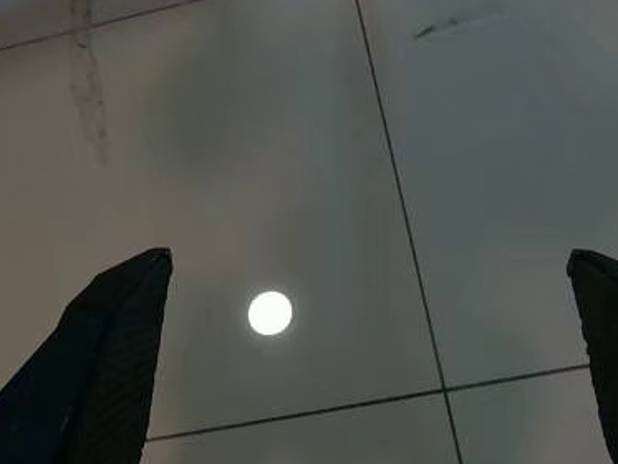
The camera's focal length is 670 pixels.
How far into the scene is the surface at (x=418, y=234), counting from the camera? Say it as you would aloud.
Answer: seventy-four centimetres
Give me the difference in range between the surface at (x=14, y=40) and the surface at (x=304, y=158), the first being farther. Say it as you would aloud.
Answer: fourteen centimetres
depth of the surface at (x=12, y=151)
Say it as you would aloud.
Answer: eighty-eight centimetres
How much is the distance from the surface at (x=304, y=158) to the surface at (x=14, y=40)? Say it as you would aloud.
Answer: forty-eight centimetres
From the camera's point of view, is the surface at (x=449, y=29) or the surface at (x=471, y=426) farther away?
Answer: the surface at (x=449, y=29)
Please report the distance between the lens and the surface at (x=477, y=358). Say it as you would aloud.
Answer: sixty-nine centimetres
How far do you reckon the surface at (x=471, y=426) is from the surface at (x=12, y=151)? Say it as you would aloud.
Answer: sixty-six centimetres
